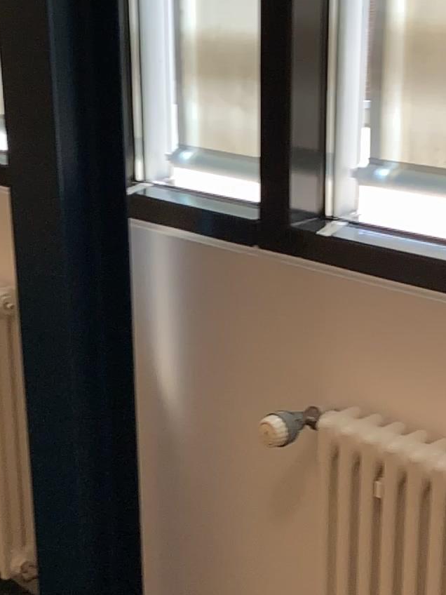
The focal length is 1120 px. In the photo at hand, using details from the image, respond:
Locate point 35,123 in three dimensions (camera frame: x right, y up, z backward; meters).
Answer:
(-0.33, 0.31, -2.01)

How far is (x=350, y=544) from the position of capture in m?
1.93

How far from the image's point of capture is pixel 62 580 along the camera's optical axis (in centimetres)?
240

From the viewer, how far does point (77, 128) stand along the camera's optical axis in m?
2.02

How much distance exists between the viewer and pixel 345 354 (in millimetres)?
1965

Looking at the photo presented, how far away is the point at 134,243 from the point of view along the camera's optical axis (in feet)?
6.98

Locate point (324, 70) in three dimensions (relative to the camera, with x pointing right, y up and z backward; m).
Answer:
(0.17, 0.39, -1.94)

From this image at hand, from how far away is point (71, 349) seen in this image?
7.01 ft

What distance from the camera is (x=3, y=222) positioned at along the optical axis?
278 centimetres

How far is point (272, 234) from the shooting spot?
2.07m

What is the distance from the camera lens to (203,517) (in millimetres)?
2390

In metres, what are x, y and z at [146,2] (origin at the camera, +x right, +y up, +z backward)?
(-0.13, 0.51, -1.97)
